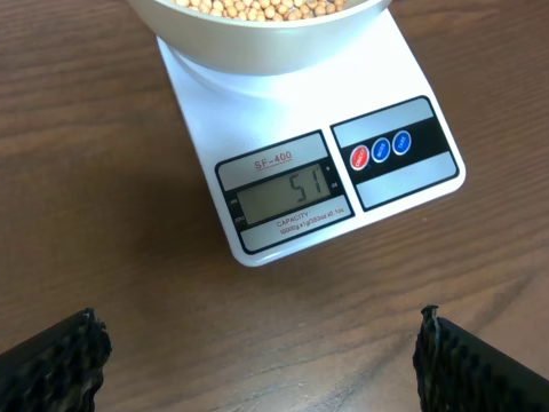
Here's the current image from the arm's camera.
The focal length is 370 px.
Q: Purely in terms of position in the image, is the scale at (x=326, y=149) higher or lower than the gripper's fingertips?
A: Higher.
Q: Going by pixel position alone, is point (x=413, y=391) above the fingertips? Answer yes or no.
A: No.
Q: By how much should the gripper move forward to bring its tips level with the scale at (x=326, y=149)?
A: About 14.3 centimetres.
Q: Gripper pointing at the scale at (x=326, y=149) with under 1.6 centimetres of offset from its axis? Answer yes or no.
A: No.
